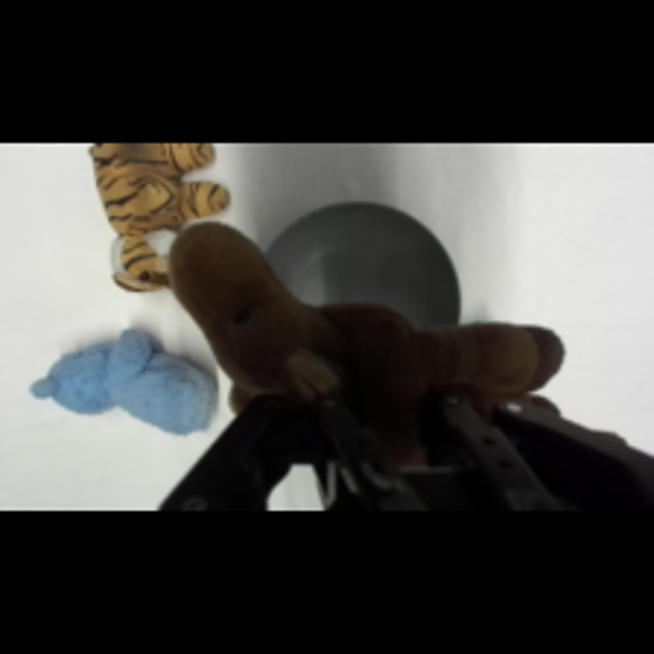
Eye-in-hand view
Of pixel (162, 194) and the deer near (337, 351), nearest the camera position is the deer near (337, 351).
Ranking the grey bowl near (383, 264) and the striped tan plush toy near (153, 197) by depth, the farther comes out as the grey bowl.
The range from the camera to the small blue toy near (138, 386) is 294mm.
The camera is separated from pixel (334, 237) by 320mm.
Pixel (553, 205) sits 338mm from the camera.
